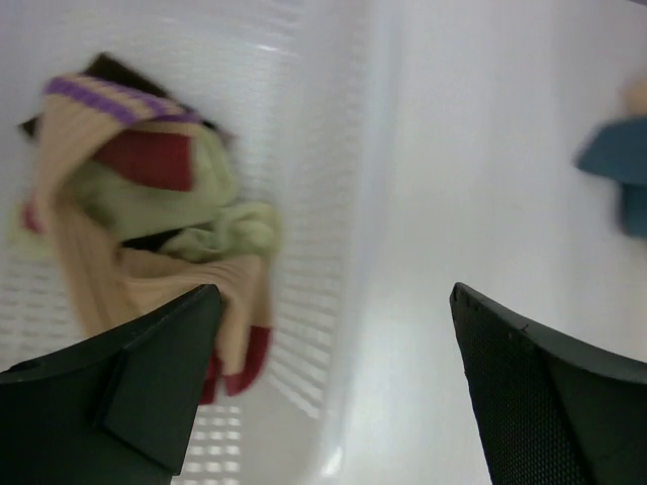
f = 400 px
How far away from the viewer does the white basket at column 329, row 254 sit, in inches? Depth: 12.5 inches.
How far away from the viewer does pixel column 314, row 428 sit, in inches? Depth: 12.1 inches.
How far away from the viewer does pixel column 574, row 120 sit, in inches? Depth: 15.0 inches.
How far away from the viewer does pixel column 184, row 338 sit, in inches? Depth: 4.6 inches.
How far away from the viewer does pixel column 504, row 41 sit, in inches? Depth: 14.5 inches.
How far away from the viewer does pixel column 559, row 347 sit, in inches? Depth: 3.4 inches.
